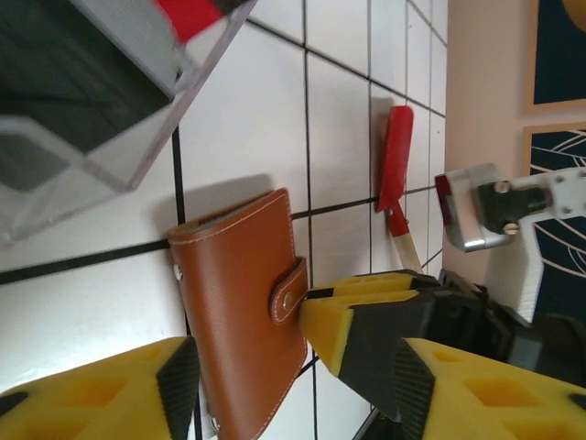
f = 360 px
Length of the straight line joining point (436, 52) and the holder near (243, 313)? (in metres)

Roughly 0.464 m

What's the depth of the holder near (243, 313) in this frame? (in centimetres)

Roughly 15.5 cm

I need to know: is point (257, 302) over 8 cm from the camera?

Yes

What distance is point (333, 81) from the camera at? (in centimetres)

Roughly 24.9 cm

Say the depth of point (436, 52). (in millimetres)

Roughly 474 mm

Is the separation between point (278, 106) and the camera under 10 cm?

No

